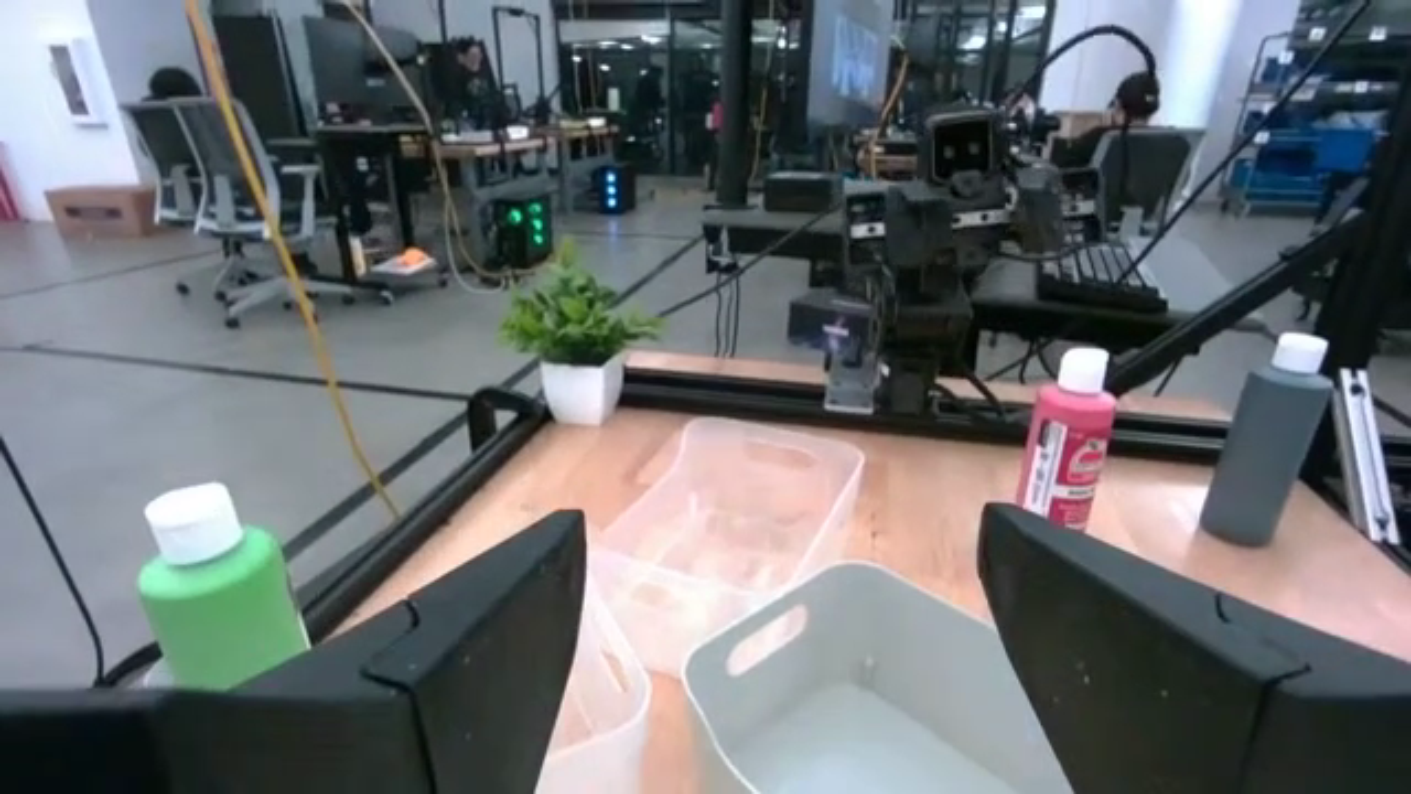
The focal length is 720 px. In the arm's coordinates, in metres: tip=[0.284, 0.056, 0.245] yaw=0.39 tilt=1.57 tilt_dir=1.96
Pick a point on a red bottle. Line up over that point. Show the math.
Red bottle: at (1074, 409)
Spot straight below the gripper: below the picture
Gap right in the picture ≈ 0.223 m
Gap up in the picture ≈ 0.335 m
Picture right, in the arm's axes = (cos(yaw), sin(yaw)) = (cos(0.39), sin(0.39)) = (0.925, 0.380)
Picture up, in the arm's axes = (-sin(yaw), cos(yaw)) = (-0.380, 0.925)
Move = gap right * picture right + gap up * picture up = 0.223 * (0.925, 0.380) + 0.335 * (-0.380, 0.925) = (0.079, 0.395) m
New position = tip + move = (0.284, 0.056) + (0.079, 0.395) = (0.363, 0.451) m
Length of the move = sqrt(0.079^2 + 0.395^2) = 0.403 m
Lined up already (within 0.02 m)? 0.403 >= 0.02, so no
